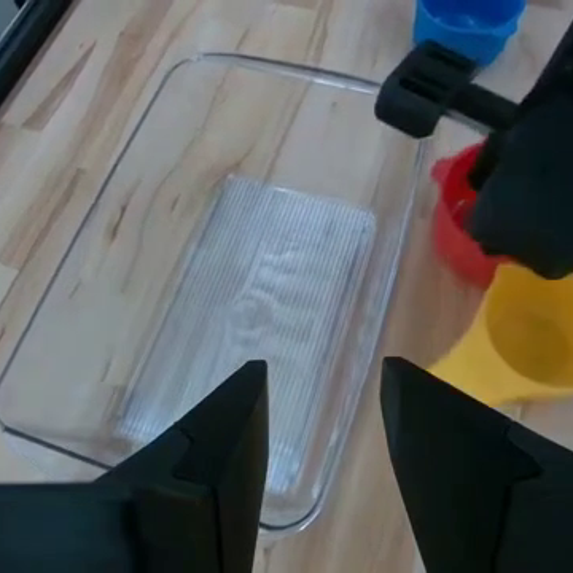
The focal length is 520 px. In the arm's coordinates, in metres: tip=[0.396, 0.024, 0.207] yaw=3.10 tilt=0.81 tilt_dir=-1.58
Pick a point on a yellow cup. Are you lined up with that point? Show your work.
Yellow cup: at (538, 349)
Spot straight below the gripper: (311, 488)
Gap right in the image ≈ 0.143 m
Gap up in the image ≈ 0.078 m
Image right, in the arm's axes = (cos(yaw), sin(yaw)) = (cos(3.10), sin(3.10)) = (-0.999, 0.042)
Image up, in the arm's axes = (-sin(yaw), cos(yaw)) = (-0.042, -0.999)
Move = gap right × image right + gap up × image up = 0.143 × (-0.999, 0.042) + 0.078 × (-0.042, -0.999) = (-0.146, -0.072) m
New position = tip + move = (0.396, 0.024) + (-0.146, -0.072) = (0.250, -0.048) m
Length of the move = √((-0.146)² + (-0.072)²) = 0.163 m
Lined up (within 0.02 m)? 0.163 ≥ 0.02, so no
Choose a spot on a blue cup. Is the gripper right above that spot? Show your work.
Blue cup: at (460, 32)
Spot straight below the gripper: (311, 488)
Gap right in the image ≈ 0.121 m
Gap up in the image ≈ 0.309 m
Image right, in the arm's axes = (cos(yaw), sin(yaw)) = (cos(3.10), sin(3.10)) = (-0.999, 0.042)
Image up, in the arm's axes = (-sin(yaw), cos(yaw)) = (-0.042, -0.999)
Move = gap right × image right + gap up × image up = 0.121 × (-0.999, 0.042) + 0.309 × (-0.042, -0.999) = (-0.134, -0.304) m
New position = tip + move = (0.396, 0.024) + (-0.134, -0.304) = (0.262, -0.280) m
Length of the move = √((-0.134)² + (-0.304)²) = 0.332 m
Lined up (within 0.02 m)? 0.332 ≥ 0.02, so no
